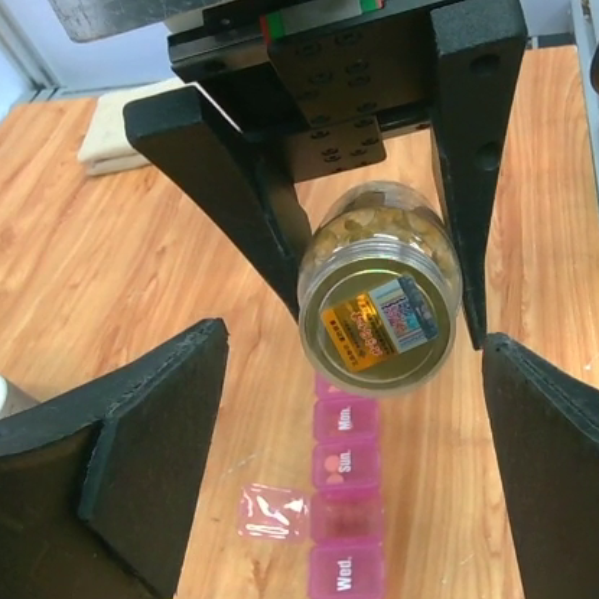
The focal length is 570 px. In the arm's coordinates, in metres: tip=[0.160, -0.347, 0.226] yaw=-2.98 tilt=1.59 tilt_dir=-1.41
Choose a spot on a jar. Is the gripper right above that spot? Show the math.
Jar: at (380, 276)
Spot straight below the gripper: (352, 338)
Gap right in the image ≈ 0.012 m
Gap up in the image ≈ 0.005 m
Image right, in the arm's axes = (cos(yaw), sin(yaw)) = (cos(-2.98), sin(-2.98)) = (-0.987, -0.161)
Image up, in the arm's axes = (-sin(yaw), cos(yaw)) = (0.161, -0.987)
Move = gap right · image right + gap up · image up = 0.012 · (-0.987, -0.161) + 0.005 · (0.161, -0.987) = (-0.011, -0.007) m
Target = tip + move = (0.160, -0.347) + (-0.011, -0.007) = (0.149, -0.354) m
Length of the move = √((-0.011)² + (-0.007)²) = 0.013 m
Lined up (within 0.02 m)? 0.013 < 0.02, so yes
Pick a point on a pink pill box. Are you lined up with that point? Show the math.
Pink pill box: at (348, 417)
Spot straight below the gripper: (352, 338)
Gap right in the image ≈ -0.050 m
Gap up in the image ≈ 0.071 m (measured in the arm's xy plane; from this camera angle, the point appears below the landing spot)
Image right, in the arm's axes = (cos(yaw), sin(yaw)) = (cos(-2.98), sin(-2.98)) = (-0.987, -0.161)
Image up, in the arm's axes = (-sin(yaw), cos(yaw)) = (0.161, -0.987)
Move = gap right · image right + gap up · image up = -0.050 · (-0.987, -0.161) + 0.071 · (0.161, -0.987) = (0.061, -0.062) m
Target = tip + move = (0.160, -0.347) + (0.061, -0.062) = (0.221, -0.409) m
Length of the move = √(0.061² + (-0.062)²) = 0.087 m
Lined up (within 0.02 m)? 0.087 ≥ 0.02, so no
